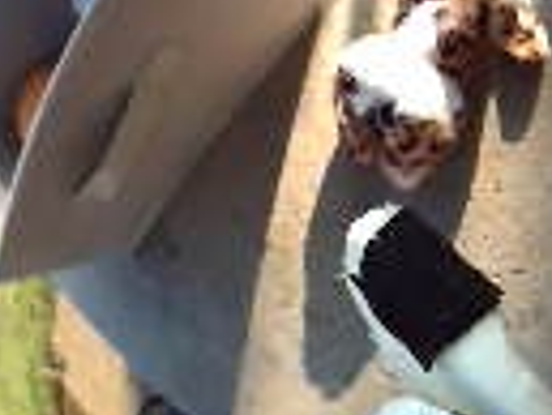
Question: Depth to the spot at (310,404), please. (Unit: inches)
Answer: around 11 in

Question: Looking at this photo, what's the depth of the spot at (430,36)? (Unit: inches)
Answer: around 6 in

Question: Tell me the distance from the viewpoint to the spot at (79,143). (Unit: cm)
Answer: around 18 cm

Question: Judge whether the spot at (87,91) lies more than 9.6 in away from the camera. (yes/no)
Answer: no

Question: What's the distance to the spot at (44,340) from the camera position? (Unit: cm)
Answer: around 170 cm

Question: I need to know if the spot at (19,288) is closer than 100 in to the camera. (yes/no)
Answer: yes

